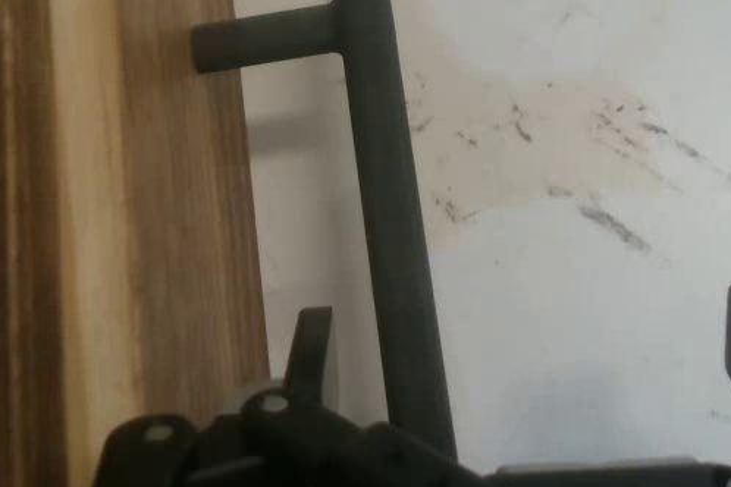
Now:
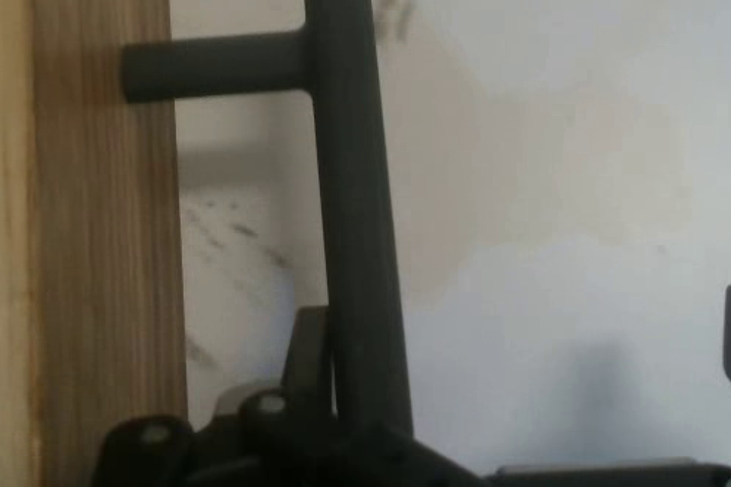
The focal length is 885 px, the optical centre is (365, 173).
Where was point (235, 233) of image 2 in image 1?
[646, 131]
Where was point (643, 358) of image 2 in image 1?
out of view
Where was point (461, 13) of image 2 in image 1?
out of view
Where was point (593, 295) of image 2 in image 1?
out of view
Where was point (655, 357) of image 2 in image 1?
out of view
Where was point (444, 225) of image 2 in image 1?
out of view
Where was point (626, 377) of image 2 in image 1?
out of view
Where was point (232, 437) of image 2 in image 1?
on the gripper
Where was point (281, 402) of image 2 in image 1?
on the gripper
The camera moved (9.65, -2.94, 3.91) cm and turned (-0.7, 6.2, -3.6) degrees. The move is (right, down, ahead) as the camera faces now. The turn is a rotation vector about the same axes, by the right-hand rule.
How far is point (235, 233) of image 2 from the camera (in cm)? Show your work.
Match in image 1: (646, 131)
Lens distortion: small
Corrected for the turn = (646, 131) rotated by (0.7, -6.2, 3.6) degrees = (546, 136)
Parallax in x = 546 − 235 = 311 px
Pixels from centre = 546 − 365 = 181 px
Depth = (focal length × move right − pixels from centre × move ahead) / parallax = (885 × 9.65 − 181 × 3.91) / 311 = (8540.25 − 707.71) / 311 = 7832.54 / 311 = 25.2 cm
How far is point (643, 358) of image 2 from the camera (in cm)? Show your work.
Match in image 1: out of view, so can't triangulate
Depth by eye ≈ 24.4 cm
